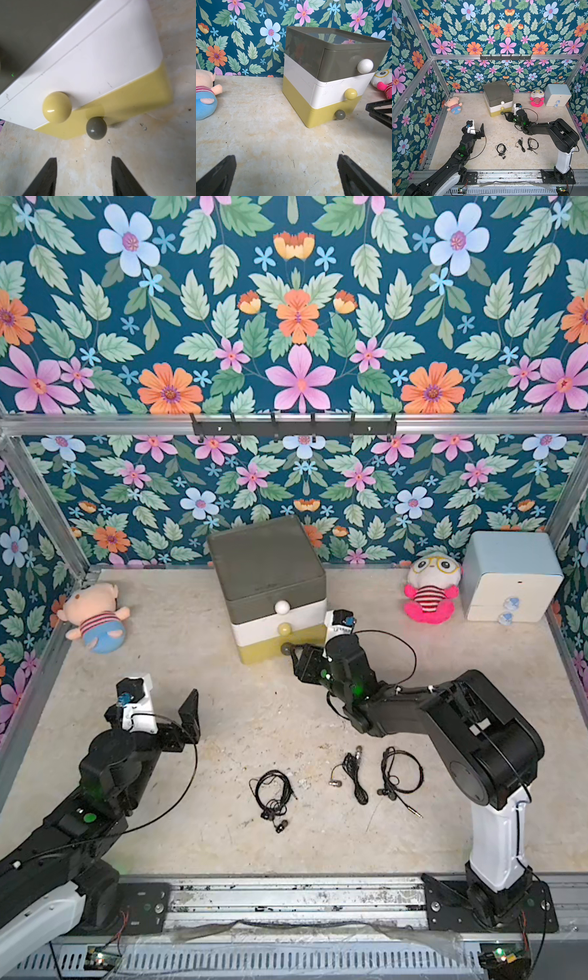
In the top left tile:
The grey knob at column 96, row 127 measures 0.03 m across.
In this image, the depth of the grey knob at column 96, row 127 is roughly 0.15 m.
